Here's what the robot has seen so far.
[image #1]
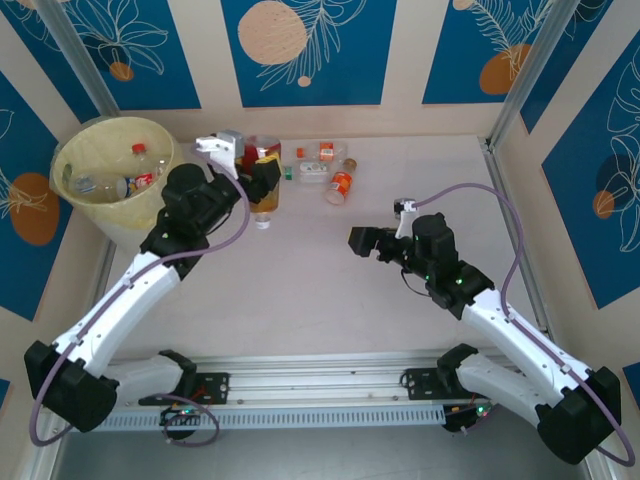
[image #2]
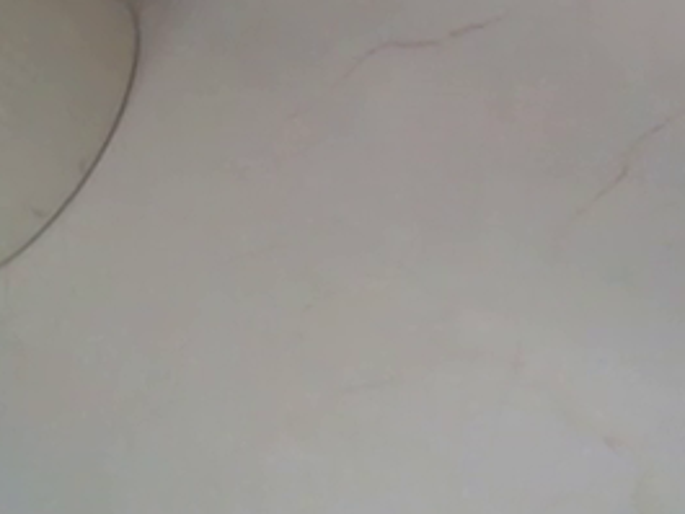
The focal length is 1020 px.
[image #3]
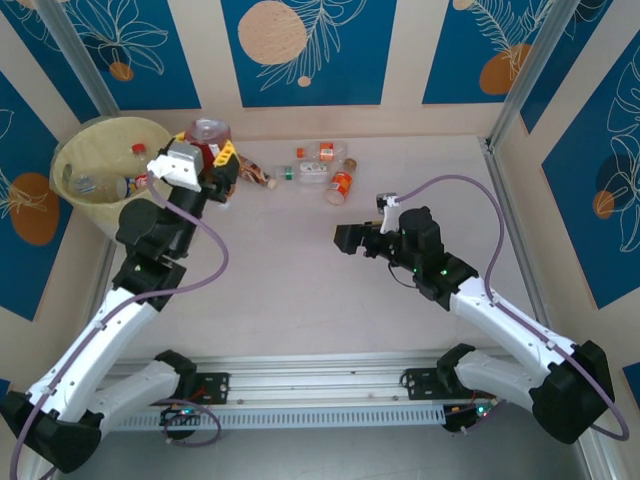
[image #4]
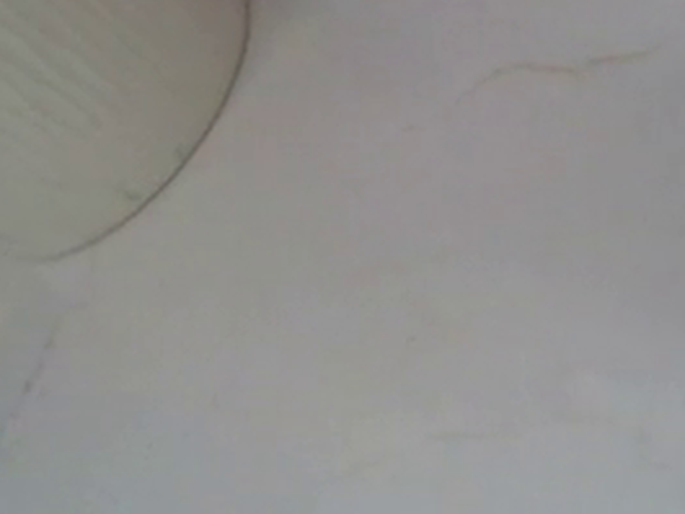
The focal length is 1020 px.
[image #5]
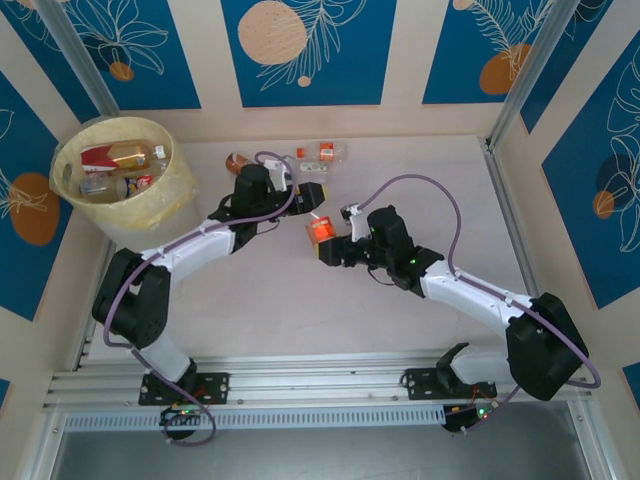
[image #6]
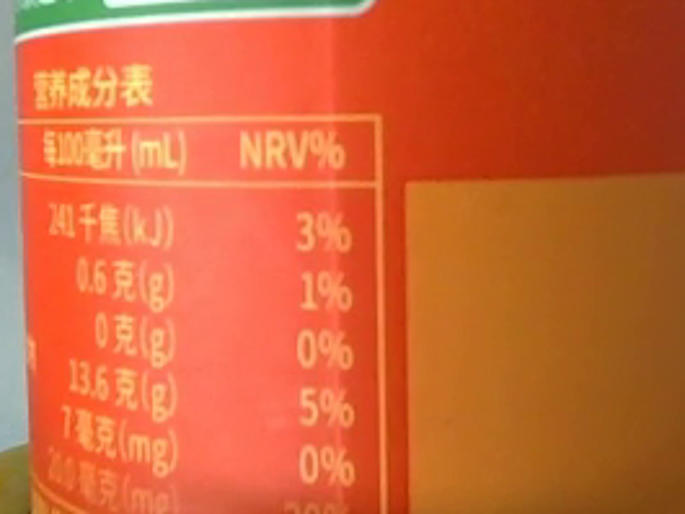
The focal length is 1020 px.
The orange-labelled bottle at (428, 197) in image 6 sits 0.056 meters from the camera.
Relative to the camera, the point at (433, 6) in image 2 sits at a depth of 0.464 meters.
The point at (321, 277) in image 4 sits 0.452 meters from the camera.
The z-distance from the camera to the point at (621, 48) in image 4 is 0.409 meters.
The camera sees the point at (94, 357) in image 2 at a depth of 0.504 meters.
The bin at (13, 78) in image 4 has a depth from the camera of 0.476 meters.
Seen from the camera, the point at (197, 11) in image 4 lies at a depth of 0.543 meters.
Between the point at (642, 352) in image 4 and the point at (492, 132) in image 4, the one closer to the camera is the point at (642, 352) in image 4.
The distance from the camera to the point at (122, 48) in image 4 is 0.505 meters.
